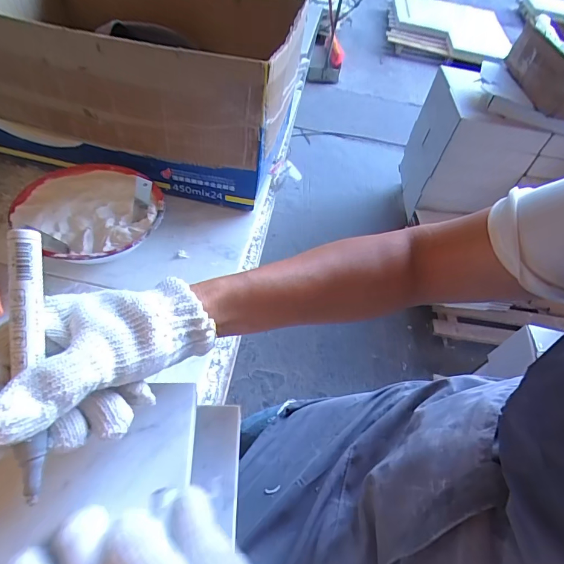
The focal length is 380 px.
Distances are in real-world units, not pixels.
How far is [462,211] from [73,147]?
146.4 centimetres

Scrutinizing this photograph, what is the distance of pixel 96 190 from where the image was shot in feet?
1.563

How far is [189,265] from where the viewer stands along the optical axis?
0.493 meters

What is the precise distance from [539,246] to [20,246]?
30.6 centimetres

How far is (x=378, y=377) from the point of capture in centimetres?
121.2

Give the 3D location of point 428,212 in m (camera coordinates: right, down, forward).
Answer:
(0.599, -0.283, 1.579)

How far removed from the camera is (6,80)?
471 mm

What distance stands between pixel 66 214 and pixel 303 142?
201.9cm

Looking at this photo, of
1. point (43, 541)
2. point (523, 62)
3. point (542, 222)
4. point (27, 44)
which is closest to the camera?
point (43, 541)

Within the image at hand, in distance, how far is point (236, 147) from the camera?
0.488m

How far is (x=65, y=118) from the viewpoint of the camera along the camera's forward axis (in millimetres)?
497

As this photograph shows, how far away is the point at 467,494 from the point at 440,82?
153.2 centimetres

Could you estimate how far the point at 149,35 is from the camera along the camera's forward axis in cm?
64.6

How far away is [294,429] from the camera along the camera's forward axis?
553mm

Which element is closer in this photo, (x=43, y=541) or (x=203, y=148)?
(x=43, y=541)

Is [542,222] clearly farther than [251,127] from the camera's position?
No

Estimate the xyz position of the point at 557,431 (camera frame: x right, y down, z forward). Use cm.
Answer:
(14.0, 7.6, 19.7)

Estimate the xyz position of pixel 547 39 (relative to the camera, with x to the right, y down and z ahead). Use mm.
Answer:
(865, -791, 1263)

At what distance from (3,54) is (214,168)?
269mm

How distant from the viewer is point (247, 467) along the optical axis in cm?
51.5

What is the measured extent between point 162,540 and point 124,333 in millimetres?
102

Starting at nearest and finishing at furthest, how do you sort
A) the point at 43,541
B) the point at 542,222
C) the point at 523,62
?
the point at 43,541, the point at 542,222, the point at 523,62
